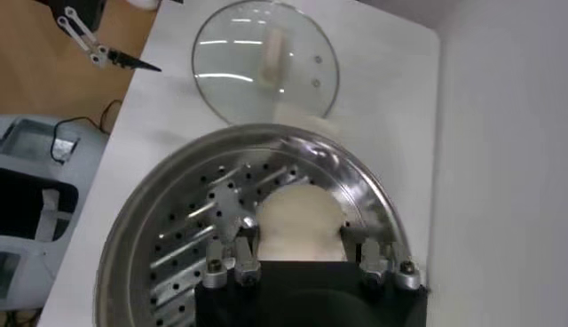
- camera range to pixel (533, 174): 39.4cm
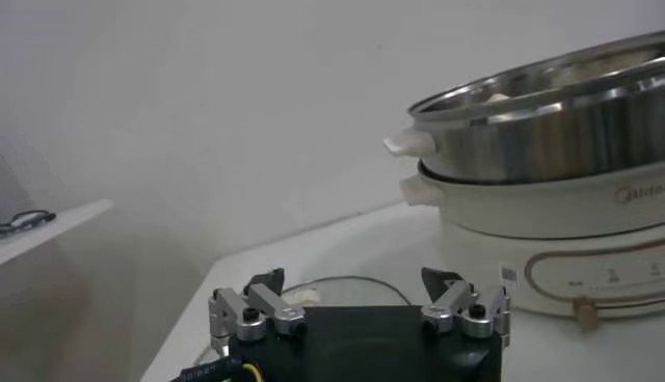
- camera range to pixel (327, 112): 69.2cm
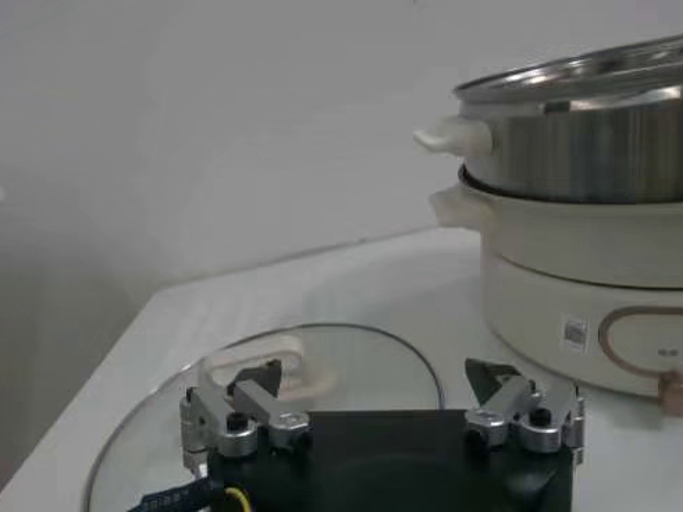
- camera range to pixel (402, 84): 64.7cm
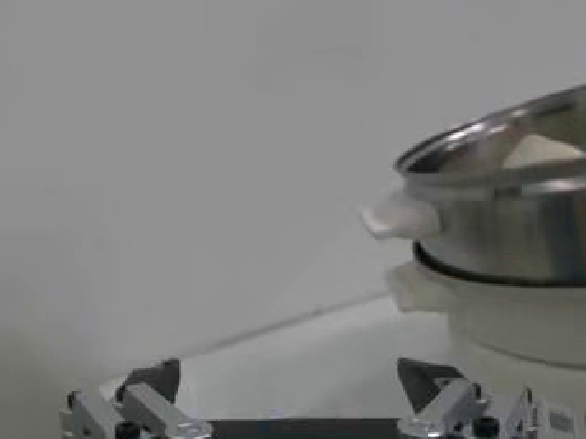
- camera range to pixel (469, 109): 72.8cm
